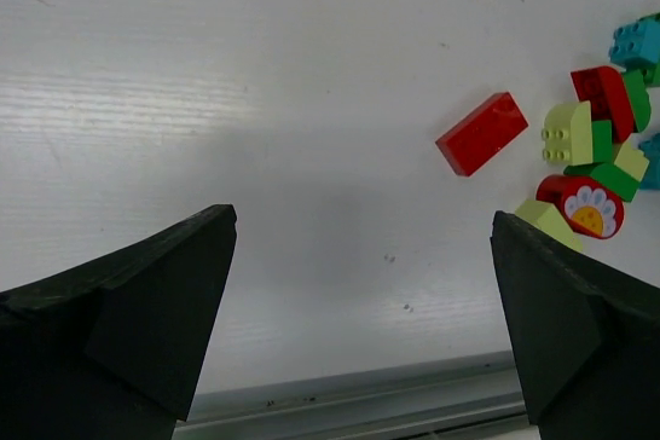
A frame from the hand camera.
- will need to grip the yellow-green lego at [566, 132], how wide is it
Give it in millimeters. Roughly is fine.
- about 36 millimetres
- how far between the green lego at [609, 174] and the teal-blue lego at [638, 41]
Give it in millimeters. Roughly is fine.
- about 109 millimetres
